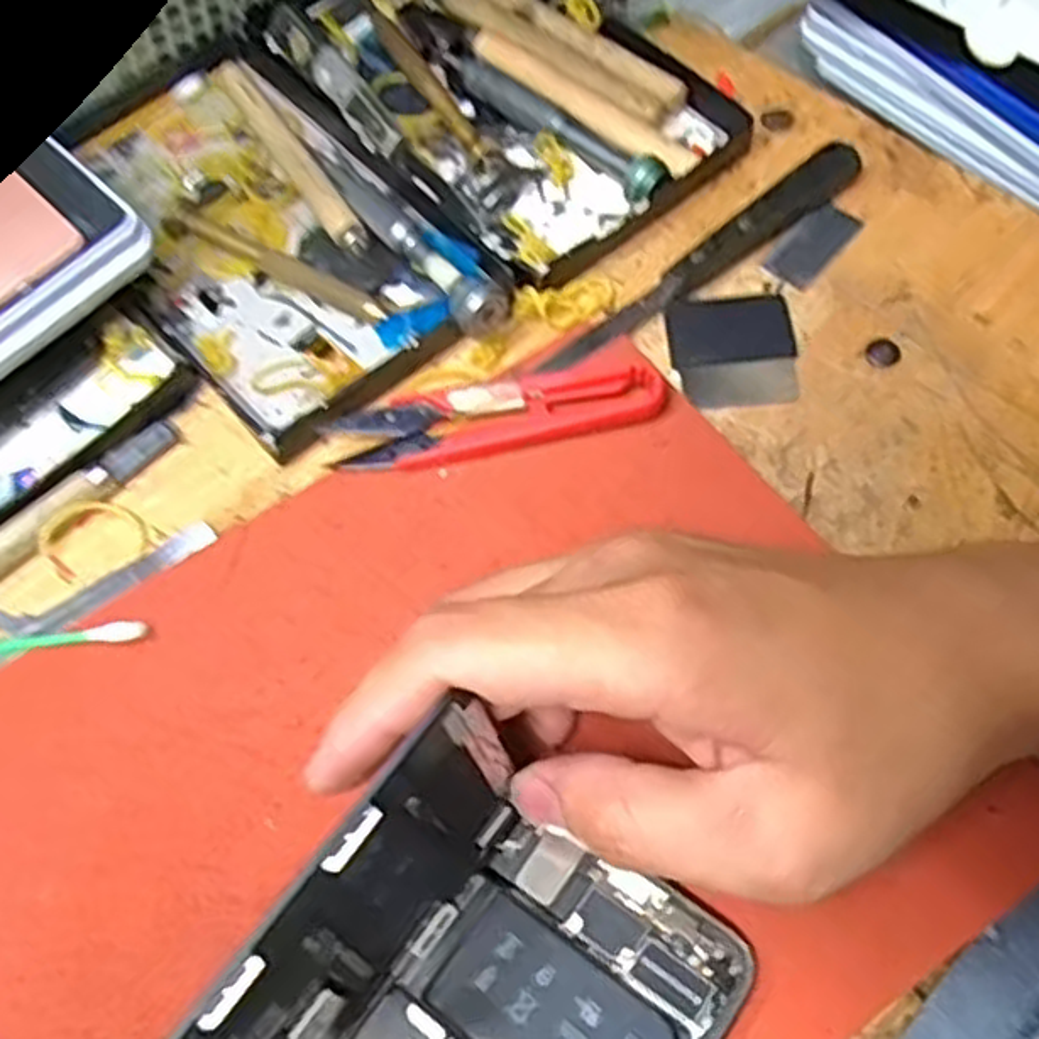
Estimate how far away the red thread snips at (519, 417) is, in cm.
32.0
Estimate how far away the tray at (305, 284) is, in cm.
35.8
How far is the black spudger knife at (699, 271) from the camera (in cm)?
34.7
